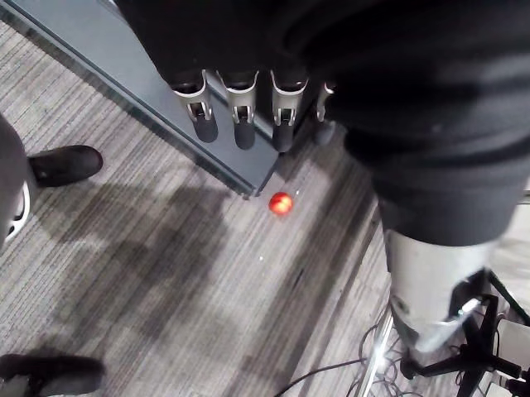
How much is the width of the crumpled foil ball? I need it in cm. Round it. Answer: Can't see any crumpled foil ball.
Before I do anything, I need to know how wide the small red ball is. I need it in cm. Round it. Answer: 7
